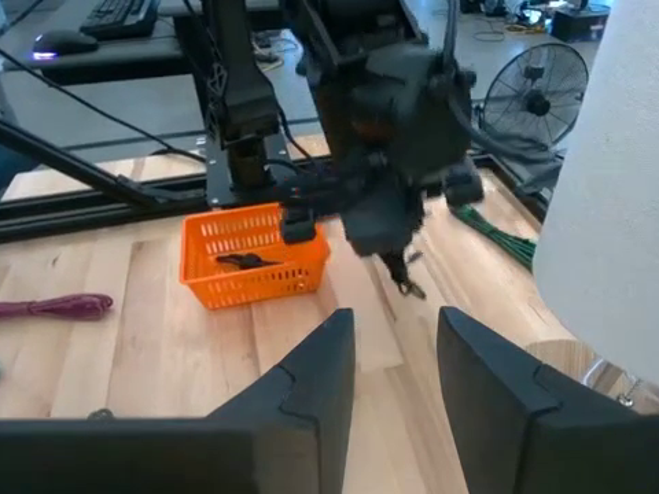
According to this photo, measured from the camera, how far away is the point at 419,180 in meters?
0.291

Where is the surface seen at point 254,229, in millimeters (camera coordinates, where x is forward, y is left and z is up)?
(546, 89, 21)

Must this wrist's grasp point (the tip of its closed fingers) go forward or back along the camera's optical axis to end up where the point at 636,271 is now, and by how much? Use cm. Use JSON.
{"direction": "forward", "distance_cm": 8.4}

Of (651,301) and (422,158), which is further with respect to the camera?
(422,158)

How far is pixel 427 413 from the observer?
0.383 metres

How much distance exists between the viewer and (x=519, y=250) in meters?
0.527

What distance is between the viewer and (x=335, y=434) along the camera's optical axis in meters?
0.067

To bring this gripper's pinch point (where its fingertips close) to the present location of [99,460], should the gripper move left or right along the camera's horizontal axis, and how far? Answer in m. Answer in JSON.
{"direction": "left", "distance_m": 0.036}

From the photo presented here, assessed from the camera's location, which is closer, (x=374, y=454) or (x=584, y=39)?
(x=374, y=454)

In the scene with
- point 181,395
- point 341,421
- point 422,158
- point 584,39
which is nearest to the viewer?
point 341,421

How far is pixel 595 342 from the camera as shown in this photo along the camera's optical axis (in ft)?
0.727

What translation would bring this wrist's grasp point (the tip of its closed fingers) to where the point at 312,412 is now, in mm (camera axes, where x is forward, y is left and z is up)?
(-49, 20, -3)

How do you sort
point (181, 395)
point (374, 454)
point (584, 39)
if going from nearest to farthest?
point (374, 454) < point (181, 395) < point (584, 39)

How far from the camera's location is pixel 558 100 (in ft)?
7.475

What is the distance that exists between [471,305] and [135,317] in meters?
0.361

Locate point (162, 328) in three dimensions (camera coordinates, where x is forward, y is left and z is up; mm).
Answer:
(472, 172, -85)

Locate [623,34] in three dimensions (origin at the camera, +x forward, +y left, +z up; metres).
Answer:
(0.176, -0.122, 0.088)

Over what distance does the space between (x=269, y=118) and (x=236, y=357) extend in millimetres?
291

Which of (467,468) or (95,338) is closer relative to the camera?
(467,468)

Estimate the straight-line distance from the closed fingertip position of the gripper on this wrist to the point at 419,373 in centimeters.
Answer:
32.9

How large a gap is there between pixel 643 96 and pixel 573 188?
0.060m

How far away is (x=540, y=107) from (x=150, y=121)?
7.005 ft

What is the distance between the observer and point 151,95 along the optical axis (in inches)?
109.85

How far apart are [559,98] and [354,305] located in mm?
2312

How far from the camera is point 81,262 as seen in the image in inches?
21.90

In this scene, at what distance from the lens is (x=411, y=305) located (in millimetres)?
481

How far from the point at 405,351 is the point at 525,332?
12.7 cm
